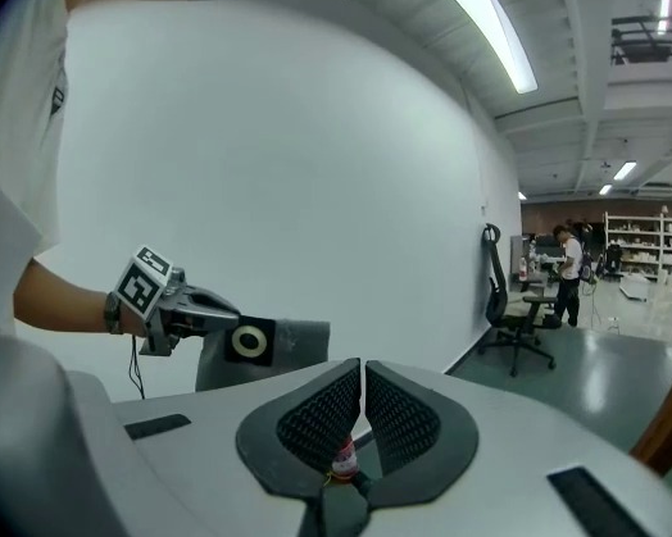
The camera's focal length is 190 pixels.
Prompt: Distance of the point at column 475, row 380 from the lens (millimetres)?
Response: 1072 mm

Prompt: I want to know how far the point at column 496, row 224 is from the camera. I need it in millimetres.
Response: 1492 mm

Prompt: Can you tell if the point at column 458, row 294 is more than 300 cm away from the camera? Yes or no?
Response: No

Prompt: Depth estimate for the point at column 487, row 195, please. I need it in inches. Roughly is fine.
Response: 53 in

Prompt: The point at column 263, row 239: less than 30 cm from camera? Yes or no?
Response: No

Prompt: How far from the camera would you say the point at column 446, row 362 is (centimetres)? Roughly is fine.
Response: 116 cm

